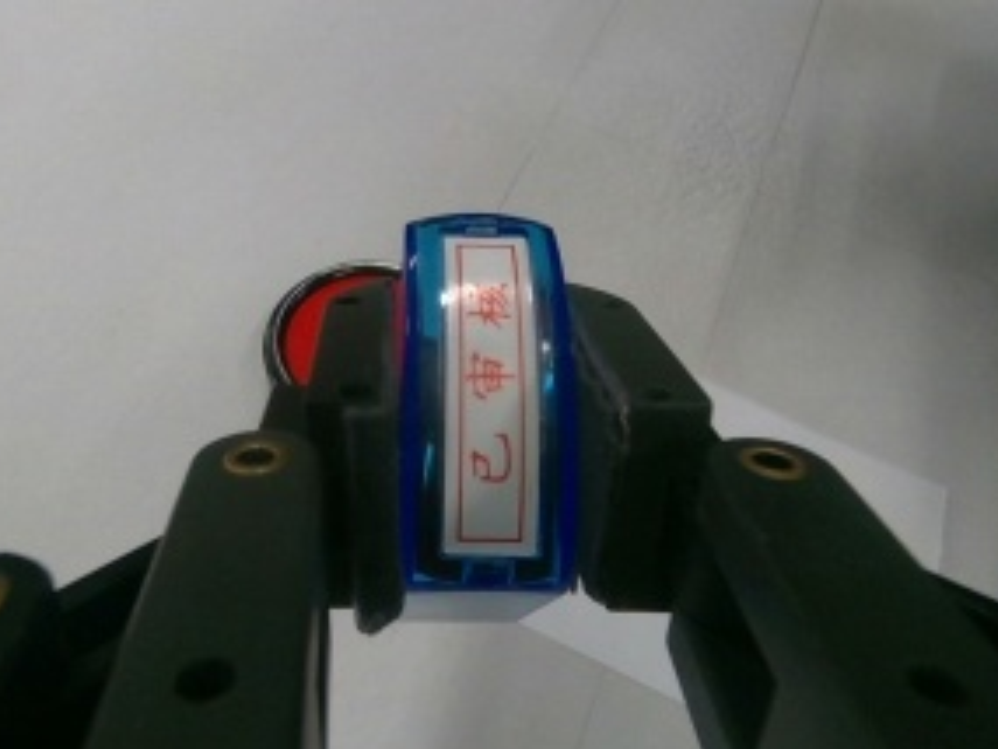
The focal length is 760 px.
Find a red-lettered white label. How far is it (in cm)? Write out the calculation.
Location: (488, 519)
Opposite edges: (490, 239), (490, 554)
Apparent span = 554 - 239 = 315 px
Real span ≈ 4.4 cm
Distance = focal length · real span / apparent span = 760 · 4.4 / 315 = 10.6 cm
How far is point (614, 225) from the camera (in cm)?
29.8
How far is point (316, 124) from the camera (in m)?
0.313
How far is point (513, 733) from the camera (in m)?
0.203
